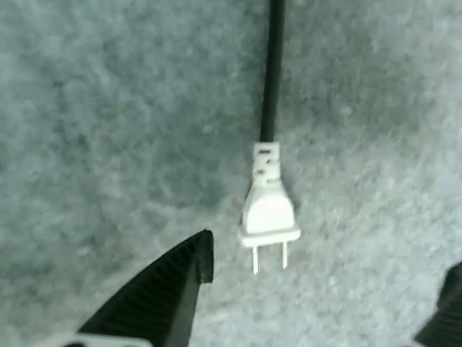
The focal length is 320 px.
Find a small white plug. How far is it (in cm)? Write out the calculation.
Pixel: (268, 218)
Endpoints: (243, 212), (290, 200)
Span in the image = √((290 - 243)² + (212 - 200)²) = 49 px
Actual span ≈ 2.1 cm
Distance from the camera = focal length × actual span / span in the image = 320 × 2.1 / 49 = 13.7 cm
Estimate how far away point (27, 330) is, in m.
0.131
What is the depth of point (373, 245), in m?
0.159
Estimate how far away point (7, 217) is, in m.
0.118
